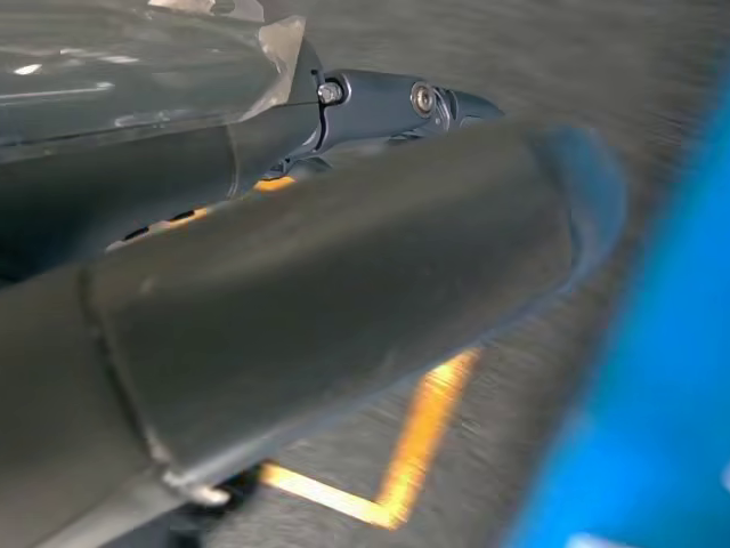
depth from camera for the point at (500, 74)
60.5 centimetres

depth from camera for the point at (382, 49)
61.9 centimetres

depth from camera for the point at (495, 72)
60.4 centimetres

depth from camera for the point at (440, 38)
60.3 centimetres

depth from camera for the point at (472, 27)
59.2 centimetres

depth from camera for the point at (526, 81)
60.2 centimetres

